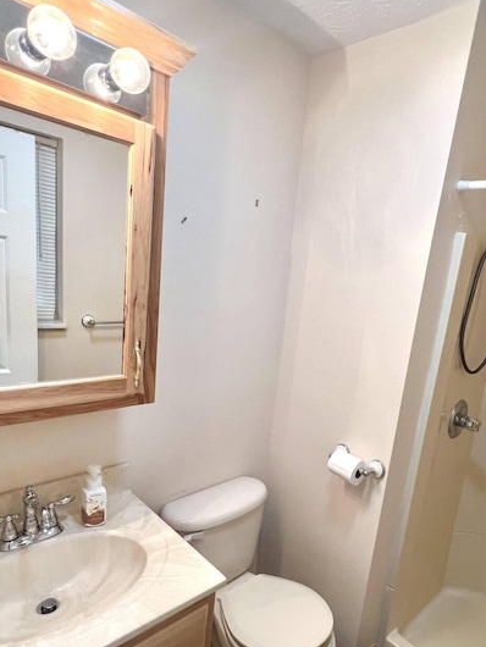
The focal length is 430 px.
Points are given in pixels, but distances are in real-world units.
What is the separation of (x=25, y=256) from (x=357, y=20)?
119 centimetres

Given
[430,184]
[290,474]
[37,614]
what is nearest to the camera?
[37,614]

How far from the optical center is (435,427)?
151 cm

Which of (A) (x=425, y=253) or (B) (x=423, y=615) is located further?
(B) (x=423, y=615)

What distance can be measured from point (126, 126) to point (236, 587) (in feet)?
4.80

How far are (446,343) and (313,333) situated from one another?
487 millimetres

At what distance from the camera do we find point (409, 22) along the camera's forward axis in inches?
53.6

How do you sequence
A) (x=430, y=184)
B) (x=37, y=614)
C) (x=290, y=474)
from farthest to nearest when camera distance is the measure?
(x=290, y=474)
(x=430, y=184)
(x=37, y=614)

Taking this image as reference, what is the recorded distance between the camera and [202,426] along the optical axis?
1569 millimetres

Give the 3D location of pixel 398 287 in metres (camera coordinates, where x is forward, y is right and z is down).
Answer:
(1.39, 0.52, -0.11)

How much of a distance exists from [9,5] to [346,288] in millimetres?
1125

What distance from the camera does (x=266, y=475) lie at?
184 centimetres

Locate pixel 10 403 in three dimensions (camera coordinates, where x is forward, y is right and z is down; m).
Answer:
(1.04, -0.53, 0.20)

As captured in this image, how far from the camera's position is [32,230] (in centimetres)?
110

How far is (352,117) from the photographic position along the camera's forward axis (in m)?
1.53

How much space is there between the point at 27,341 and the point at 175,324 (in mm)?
456

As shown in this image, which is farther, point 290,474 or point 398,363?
point 290,474

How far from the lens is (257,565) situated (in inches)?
74.0

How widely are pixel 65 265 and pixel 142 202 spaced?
0.83ft

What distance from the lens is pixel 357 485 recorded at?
1476 mm

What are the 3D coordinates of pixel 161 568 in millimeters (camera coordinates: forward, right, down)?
(1040, -201, 620)

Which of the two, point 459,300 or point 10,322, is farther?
point 459,300

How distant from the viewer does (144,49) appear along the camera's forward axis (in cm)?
112
